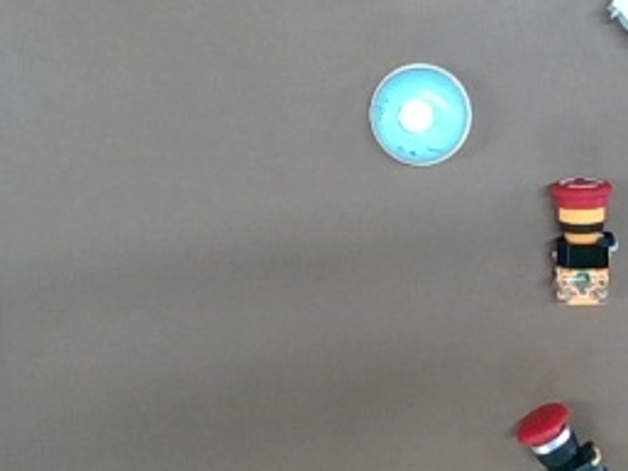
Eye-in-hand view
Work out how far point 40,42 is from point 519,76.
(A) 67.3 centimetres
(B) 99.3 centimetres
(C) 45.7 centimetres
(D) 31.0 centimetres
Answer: D
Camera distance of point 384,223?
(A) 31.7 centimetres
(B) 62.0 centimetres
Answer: B
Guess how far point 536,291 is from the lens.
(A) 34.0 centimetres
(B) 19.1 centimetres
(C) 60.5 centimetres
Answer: C
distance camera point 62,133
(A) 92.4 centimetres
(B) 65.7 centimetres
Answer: B
